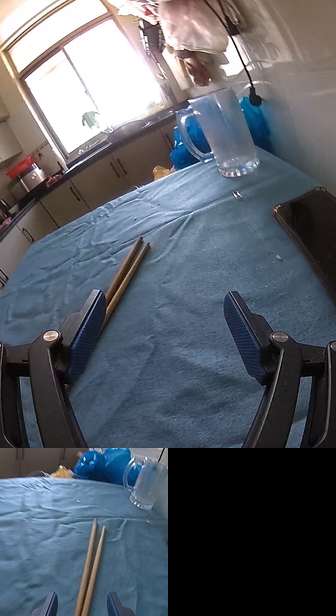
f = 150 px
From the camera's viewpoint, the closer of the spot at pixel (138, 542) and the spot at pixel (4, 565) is the spot at pixel (4, 565).
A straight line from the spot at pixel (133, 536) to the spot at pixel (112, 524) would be 5.1 centimetres long.
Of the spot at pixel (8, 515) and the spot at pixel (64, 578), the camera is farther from the spot at pixel (8, 515).
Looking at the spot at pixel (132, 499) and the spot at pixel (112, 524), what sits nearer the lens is the spot at pixel (112, 524).
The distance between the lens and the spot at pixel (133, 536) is 30.4 centimetres.
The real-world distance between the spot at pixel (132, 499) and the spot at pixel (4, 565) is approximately 39.2 centimetres.
